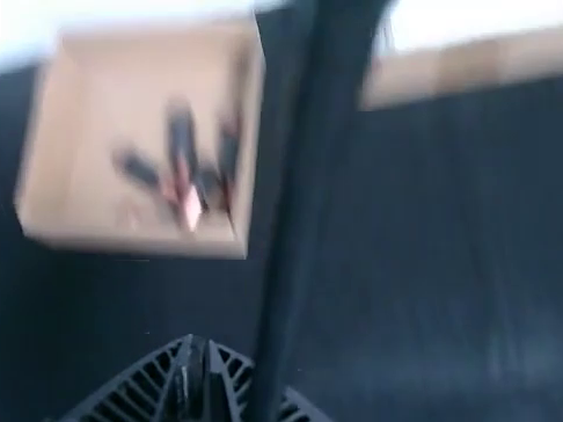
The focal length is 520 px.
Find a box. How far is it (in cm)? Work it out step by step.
Position in the image: (132, 242)
Edges: (131, 252), (148, 24)
Apparent size = √((148 - 131)² + (252 - 24)²) = 229 px
Physical size ≈ 17.2 cm
Depth = focal length · physical size / apparent size = 520 · 17.2 / 229 = 39.1 cm
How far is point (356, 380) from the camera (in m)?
0.34
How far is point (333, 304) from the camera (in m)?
0.35
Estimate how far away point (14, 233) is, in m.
0.42
